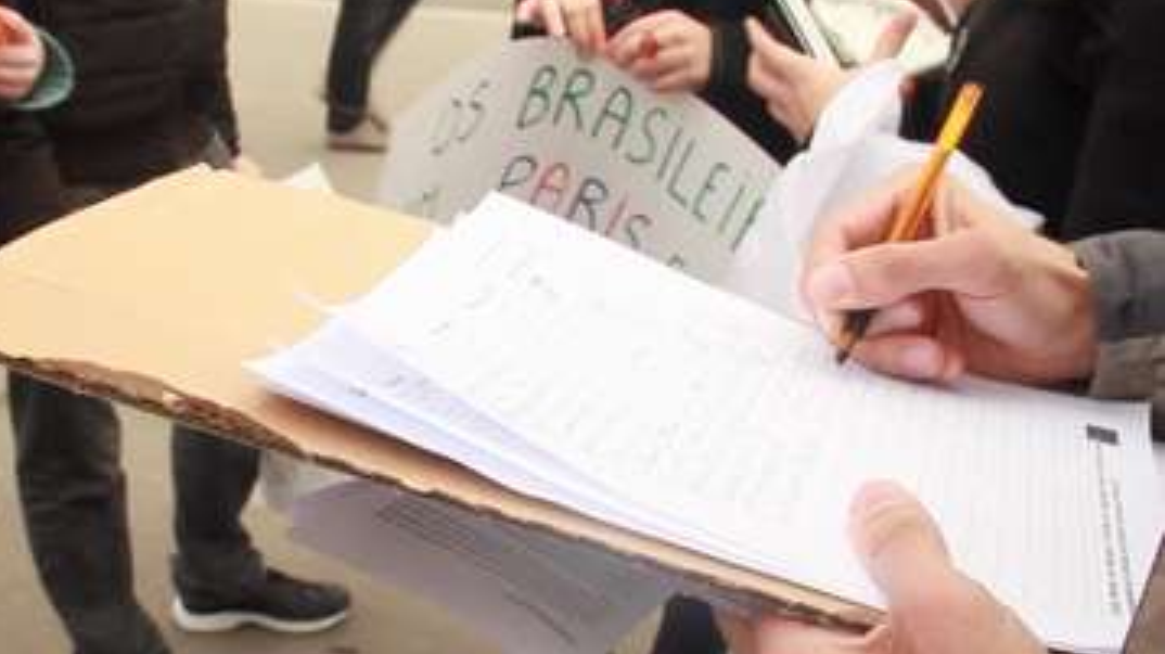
Before I go further, how long is the black sneaker at (268, 606) (feet)? Round it. Spell it out.
=> One foot.
How far is the black trousers at (99, 525) to the black sneaker at (268, 606) (feet)? Round it. Spell it out.
=> Two feet.
the black sneaker at (268, 606) broader than 0.4 feet
Reply YES or NO.
=> NO.
